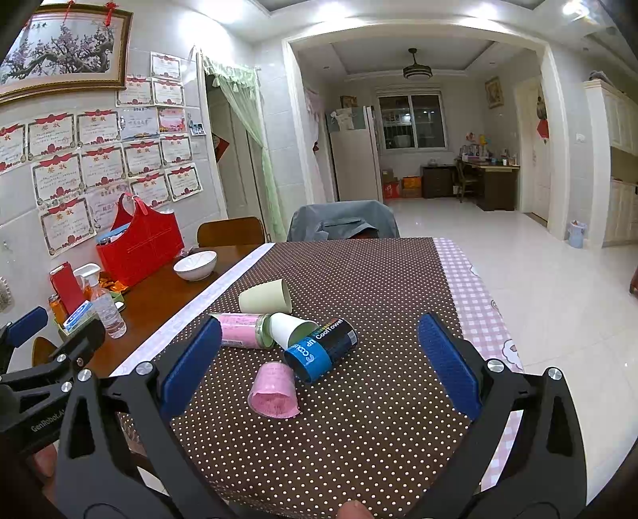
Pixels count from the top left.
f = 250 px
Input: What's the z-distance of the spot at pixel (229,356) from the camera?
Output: about 42 centimeters
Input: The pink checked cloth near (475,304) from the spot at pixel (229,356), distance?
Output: about 51 centimeters
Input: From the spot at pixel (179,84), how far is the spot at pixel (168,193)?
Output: about 78 centimeters
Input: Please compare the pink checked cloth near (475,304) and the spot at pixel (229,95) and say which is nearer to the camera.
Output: the pink checked cloth near (475,304)
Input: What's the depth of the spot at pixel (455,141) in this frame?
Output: about 408 centimeters
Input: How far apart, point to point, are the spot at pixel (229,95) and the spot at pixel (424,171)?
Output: about 374 centimeters
